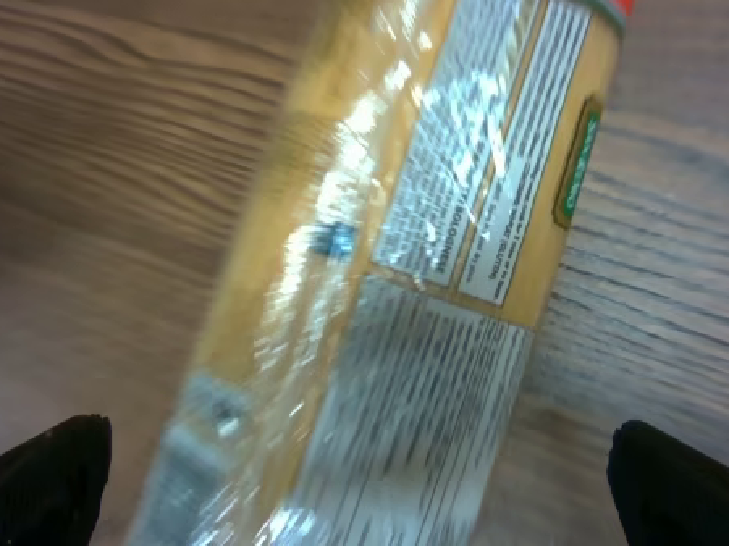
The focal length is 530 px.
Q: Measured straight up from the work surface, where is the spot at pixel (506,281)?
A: approx. 2.7 centimetres
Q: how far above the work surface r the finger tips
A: approx. 5.6 centimetres
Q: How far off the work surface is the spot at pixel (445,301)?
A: approx. 3.2 centimetres
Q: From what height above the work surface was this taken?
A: approx. 15.3 centimetres
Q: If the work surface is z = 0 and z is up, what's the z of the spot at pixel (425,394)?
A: approx. 3.0 centimetres
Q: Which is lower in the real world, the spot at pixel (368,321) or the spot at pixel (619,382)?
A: the spot at pixel (619,382)
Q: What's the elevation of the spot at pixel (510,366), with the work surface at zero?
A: approx. 2.2 centimetres
